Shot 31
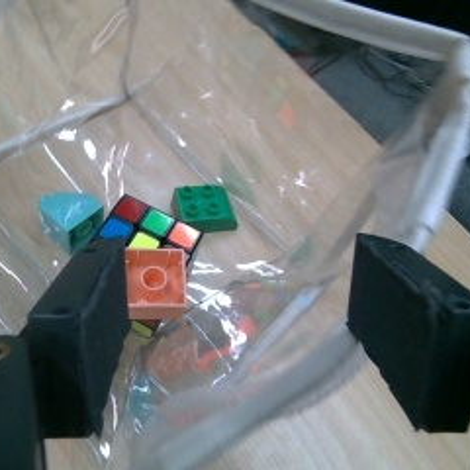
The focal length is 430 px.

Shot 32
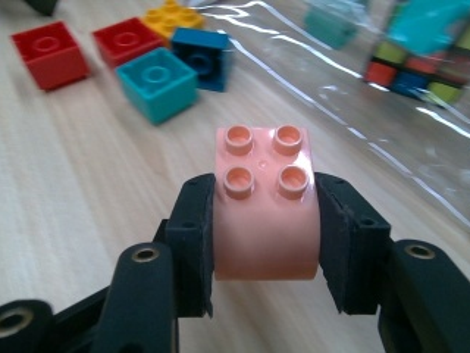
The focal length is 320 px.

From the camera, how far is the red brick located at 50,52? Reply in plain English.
From the lens, the red brick located at 50,52 is about 7.3 inches away.
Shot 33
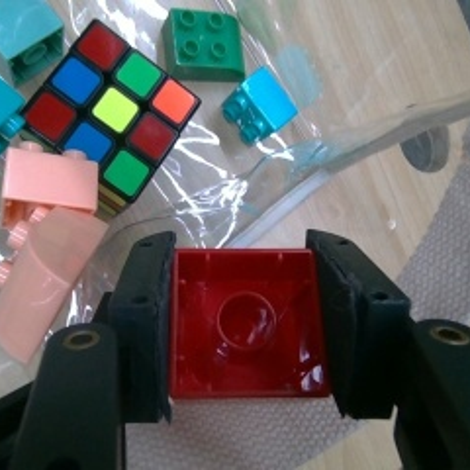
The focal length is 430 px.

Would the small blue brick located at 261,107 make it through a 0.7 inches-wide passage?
Nope.
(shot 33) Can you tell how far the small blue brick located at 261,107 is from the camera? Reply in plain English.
Looking through the camera, the small blue brick located at 261,107 is about 8.9 inches away.
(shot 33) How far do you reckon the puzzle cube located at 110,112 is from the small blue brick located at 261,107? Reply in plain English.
The small blue brick located at 261,107 lies at a distance from the puzzle cube located at 110,112 of about 3.5 inches.
